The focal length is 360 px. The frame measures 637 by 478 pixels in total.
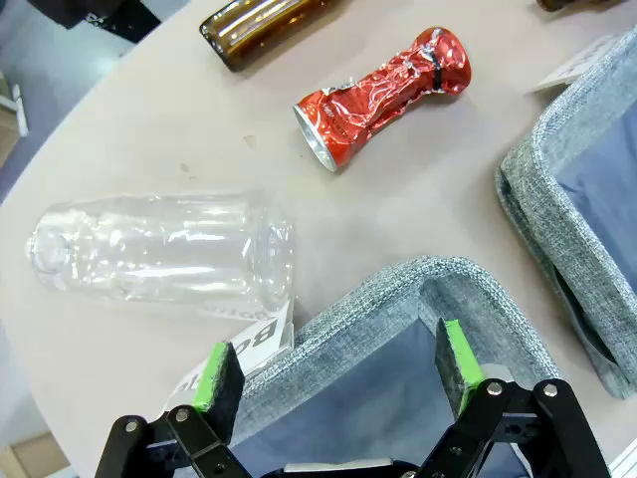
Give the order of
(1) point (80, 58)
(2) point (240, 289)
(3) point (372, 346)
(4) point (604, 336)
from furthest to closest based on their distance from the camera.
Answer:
(1) point (80, 58) > (2) point (240, 289) > (3) point (372, 346) > (4) point (604, 336)

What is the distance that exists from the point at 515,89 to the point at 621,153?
108mm

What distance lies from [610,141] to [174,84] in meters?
0.38

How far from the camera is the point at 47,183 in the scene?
308mm

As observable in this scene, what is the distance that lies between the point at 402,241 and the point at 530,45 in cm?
21.1

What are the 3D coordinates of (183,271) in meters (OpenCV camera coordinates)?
(-0.106, 0.021, 0.270)

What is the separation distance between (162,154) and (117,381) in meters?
0.20

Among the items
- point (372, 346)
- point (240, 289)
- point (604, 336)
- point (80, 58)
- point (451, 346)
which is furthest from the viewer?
point (80, 58)

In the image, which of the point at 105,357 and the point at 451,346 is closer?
the point at 451,346

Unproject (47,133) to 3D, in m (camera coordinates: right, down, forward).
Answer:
(-1.386, -0.564, 1.413)

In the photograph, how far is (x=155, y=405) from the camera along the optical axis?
0.26 m

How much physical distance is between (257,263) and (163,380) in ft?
0.42

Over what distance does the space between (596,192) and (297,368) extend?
0.25 meters

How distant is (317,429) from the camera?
0.24 meters

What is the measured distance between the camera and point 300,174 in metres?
0.26

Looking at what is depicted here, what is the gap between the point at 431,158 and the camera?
0.25 meters

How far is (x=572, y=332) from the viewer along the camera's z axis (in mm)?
218

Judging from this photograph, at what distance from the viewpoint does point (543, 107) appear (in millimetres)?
235

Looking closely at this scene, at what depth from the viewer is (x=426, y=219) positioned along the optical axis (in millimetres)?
243

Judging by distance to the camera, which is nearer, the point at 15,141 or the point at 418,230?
the point at 418,230

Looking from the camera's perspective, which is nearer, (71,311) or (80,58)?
(71,311)

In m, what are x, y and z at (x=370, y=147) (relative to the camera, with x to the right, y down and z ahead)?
(0.038, -0.070, 0.254)

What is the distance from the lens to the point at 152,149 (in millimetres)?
285
